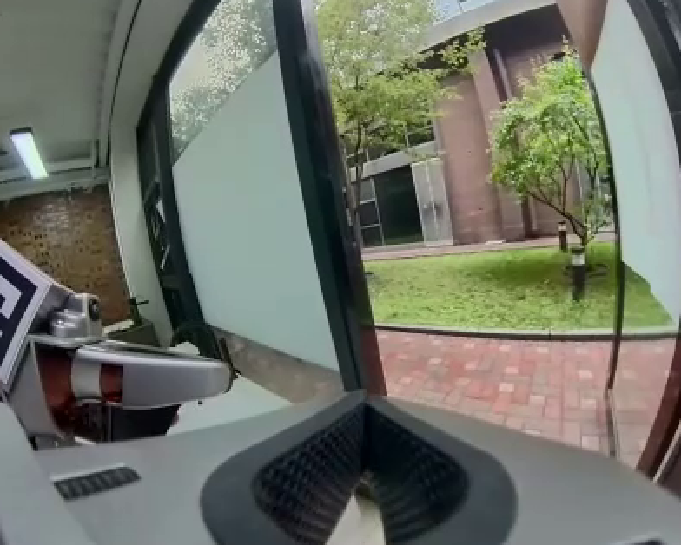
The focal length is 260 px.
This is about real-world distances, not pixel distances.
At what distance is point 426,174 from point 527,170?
4725mm

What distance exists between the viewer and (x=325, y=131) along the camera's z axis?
2.032ft

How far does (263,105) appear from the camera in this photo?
81.4 centimetres

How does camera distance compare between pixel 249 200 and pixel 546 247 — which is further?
pixel 546 247

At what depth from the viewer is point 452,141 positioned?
6.095 m

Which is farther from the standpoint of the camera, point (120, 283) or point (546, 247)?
point (546, 247)

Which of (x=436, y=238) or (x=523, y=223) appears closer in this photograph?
(x=523, y=223)

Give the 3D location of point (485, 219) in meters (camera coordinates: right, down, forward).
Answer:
(3.807, -1.374, 6.147)

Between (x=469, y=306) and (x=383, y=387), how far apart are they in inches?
91.16

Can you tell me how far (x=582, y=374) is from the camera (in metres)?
1.186

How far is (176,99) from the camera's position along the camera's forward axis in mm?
1397

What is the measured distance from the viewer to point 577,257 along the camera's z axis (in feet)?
6.051

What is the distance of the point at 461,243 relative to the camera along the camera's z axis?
6753 mm

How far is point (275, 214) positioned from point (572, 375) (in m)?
1.899

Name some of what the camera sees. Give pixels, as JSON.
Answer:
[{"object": "door", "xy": [624, 193]}]

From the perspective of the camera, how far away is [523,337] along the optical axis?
1.795 meters

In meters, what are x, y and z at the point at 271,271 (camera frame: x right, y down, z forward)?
(-0.269, -0.002, 1.009)

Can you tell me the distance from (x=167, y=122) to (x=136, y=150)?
969 millimetres
